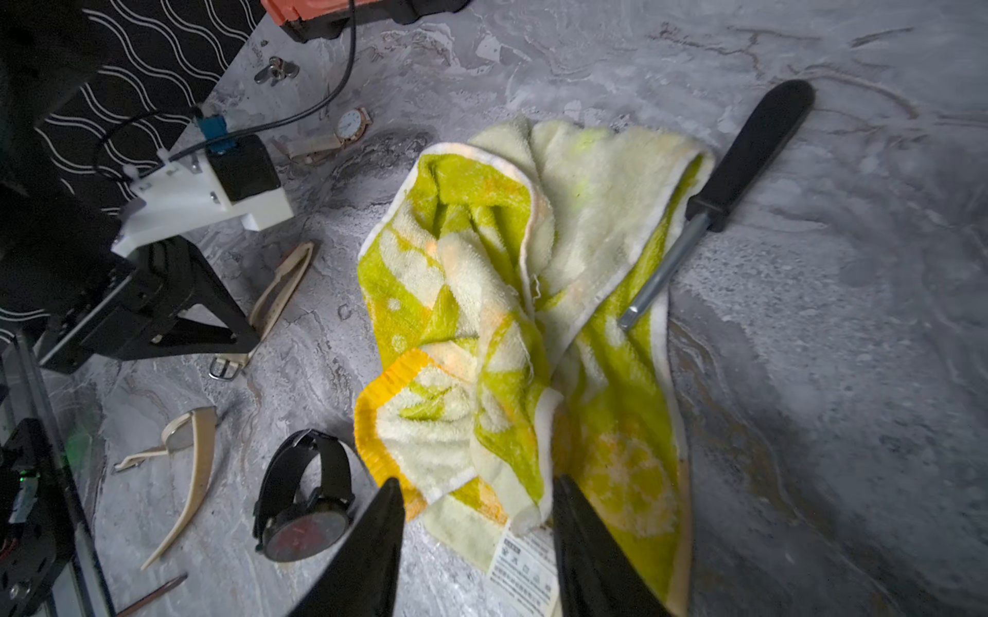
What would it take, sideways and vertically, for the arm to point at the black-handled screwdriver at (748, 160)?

It needs 5.1 inches right and 2.8 inches up.

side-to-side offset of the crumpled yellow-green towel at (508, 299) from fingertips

About 0.5 inches right.

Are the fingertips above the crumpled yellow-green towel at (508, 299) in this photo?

No.

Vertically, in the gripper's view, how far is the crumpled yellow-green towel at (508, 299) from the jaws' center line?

You need 0.6 inches up.

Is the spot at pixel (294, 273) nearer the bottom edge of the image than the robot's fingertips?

No.

